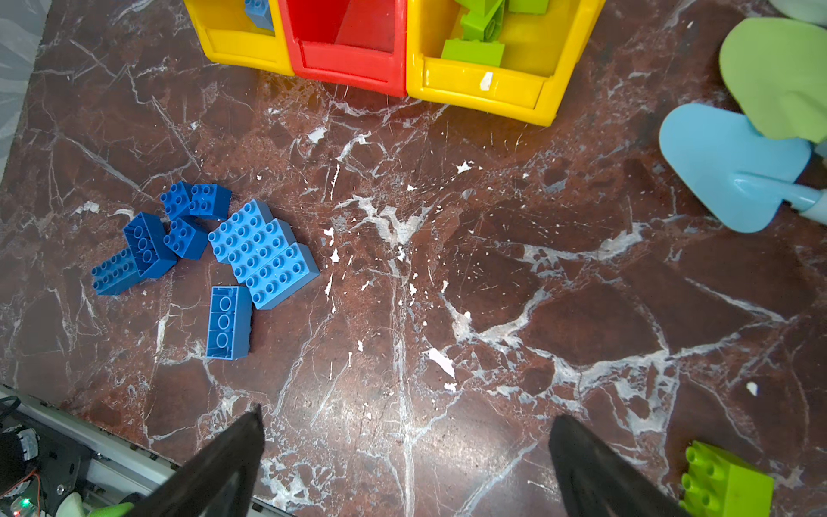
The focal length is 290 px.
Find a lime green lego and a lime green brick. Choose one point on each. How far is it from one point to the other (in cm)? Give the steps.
Lime green lego: at (480, 52), depth ≈ 22.8 cm
Lime green brick: at (480, 24), depth ≈ 23.2 cm
Offset in the image plane ≈ 2.3 cm
Depth offset = 23.2 - 22.8 = 0.4 cm
Straight-line distance = √(offset in the image plane² + depth offset²) = √(2.3² + 0.4²) = 2.3 cm
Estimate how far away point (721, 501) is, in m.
0.164
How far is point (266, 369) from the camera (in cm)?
28.7
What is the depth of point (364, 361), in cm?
26.1
